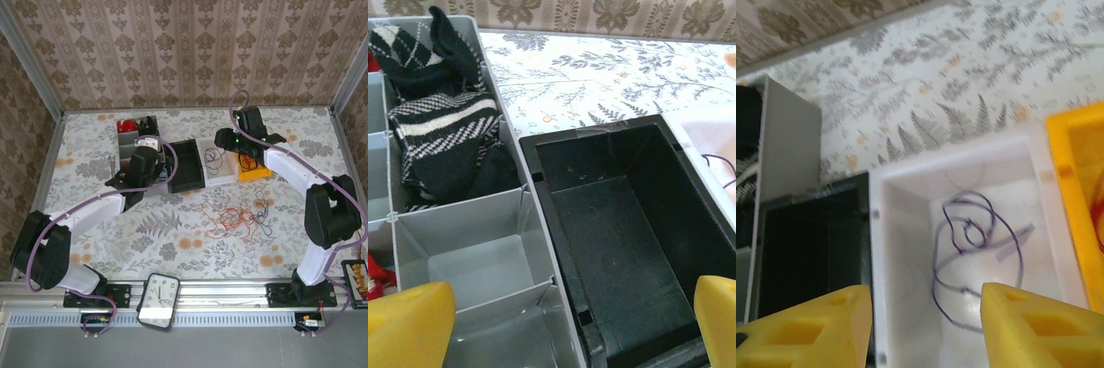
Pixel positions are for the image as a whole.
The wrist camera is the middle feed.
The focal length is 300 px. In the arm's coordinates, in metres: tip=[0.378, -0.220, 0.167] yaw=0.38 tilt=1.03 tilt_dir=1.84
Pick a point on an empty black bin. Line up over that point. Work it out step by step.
Empty black bin: at (626, 230)
Going straight down, the gripper lands at: (535, 340)
Error right in the picture ≈ 0.077 m
Error up in the picture ≈ 0.090 m
Picture right, in the arm's axes = (cos(yaw), sin(yaw)) = (cos(0.38), sin(0.38)) = (0.929, 0.371)
Picture up, in the arm's axes = (-sin(yaw), cos(yaw)) = (-0.371, 0.929)
Move = error right * picture right + error up * picture up = 0.077 * (0.929, 0.371) + 0.090 * (-0.371, 0.929) = (0.038, 0.112) m
Target = tip + move = (0.378, -0.220) + (0.038, 0.112) = (0.416, -0.108) m
Length of the move = sqrt(0.038^2 + 0.112^2) = 0.118 m
Lined up already (within 0.02 m)? 0.118 >= 0.02, so no
